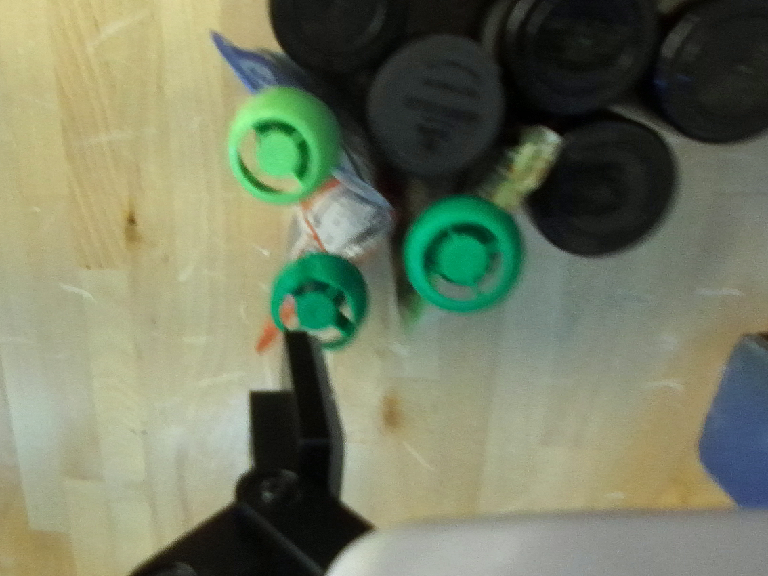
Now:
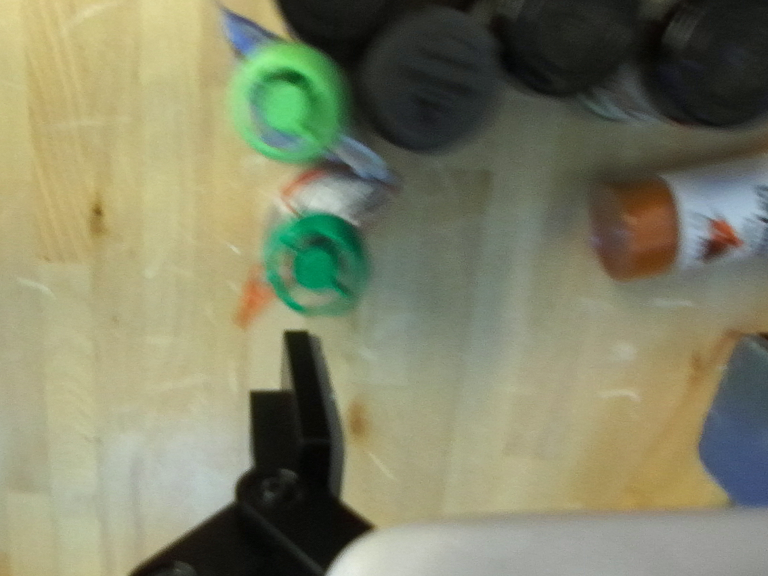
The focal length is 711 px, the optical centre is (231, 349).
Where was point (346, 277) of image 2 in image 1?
[344, 307]
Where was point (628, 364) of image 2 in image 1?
[671, 355]
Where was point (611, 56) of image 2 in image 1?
[615, 72]
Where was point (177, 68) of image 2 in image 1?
[199, 78]
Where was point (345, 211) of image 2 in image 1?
[348, 239]
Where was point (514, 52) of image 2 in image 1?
[516, 74]
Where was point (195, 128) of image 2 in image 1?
[220, 136]
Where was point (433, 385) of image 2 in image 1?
[466, 378]
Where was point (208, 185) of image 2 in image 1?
[235, 191]
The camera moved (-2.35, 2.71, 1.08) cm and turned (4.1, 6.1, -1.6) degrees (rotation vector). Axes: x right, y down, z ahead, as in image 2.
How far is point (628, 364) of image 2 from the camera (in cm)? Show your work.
Same point in image 1: (671, 355)
Lens distortion: small
Corrected for the turn = (671, 355) rotated by (-4.1, -6.1, 1.6) degrees = (573, 415)
Shift in x = 573 - 628 = -55 px
Pixels from centre = 573 - 231 = 342 px
Depth = (focal length * move right - pixels from centre * move ahead) / shift = (711 * (-2.35) - 342 * 1.08) / (-55) = (-1670.85 - 369.36) / (-55) = -2040.21 / (-55) = 37.1 cm
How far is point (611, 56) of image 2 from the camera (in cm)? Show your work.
Same point in image 1: (615, 72)
Lens distortion: small
Corrected for the turn = (615, 72) rotated by (-4.1, -6.1, 1.6) degrees = (521, 150)
Shift in y = 150 - 56 = 94 px
Pixels from centre = 150 - 349 = -199 px
Depth = (focal length * move down - pixels from centre * move ahead) / shift = (711 * 2.71 - (-199) * 1.08) / 94 = (1926.81 - (-214.92)) / 94 = 2141.73 / 94 = 22.8 cm
